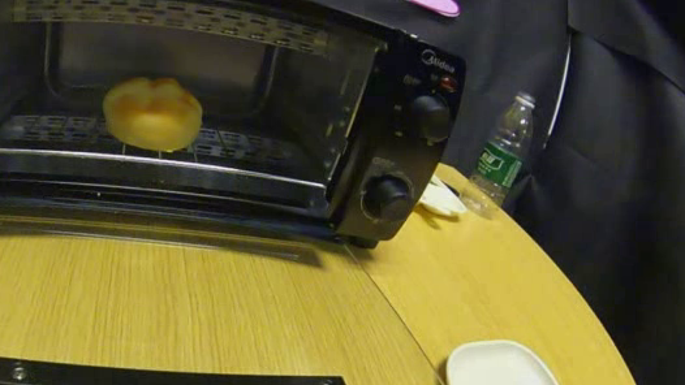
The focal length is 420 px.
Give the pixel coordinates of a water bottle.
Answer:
(503, 158)

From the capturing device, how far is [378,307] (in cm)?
27.0

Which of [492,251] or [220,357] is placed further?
[492,251]

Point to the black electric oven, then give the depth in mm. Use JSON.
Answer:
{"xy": [410, 151], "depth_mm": 284}

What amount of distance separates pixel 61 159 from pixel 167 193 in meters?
0.072

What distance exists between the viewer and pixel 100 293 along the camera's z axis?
0.599 feet

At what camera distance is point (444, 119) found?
268 millimetres

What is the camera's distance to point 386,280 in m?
0.308

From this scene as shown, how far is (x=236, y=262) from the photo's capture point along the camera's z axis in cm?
25.5

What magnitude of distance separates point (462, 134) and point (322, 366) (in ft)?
2.810

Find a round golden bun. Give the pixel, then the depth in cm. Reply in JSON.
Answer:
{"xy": [153, 112], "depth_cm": 23.9}

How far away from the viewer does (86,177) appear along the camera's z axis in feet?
0.735

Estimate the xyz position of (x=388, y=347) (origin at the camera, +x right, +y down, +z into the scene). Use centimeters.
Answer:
(3.3, 10.0, 23.7)

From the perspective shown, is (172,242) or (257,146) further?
(257,146)

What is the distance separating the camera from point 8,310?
145 millimetres

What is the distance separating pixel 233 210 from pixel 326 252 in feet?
0.261

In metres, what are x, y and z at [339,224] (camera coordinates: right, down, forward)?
(-0.003, 0.025, 0.296)

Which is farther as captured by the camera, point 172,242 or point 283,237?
point 283,237

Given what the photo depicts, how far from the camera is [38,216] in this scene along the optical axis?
0.698ft

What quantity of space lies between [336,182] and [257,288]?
100 mm
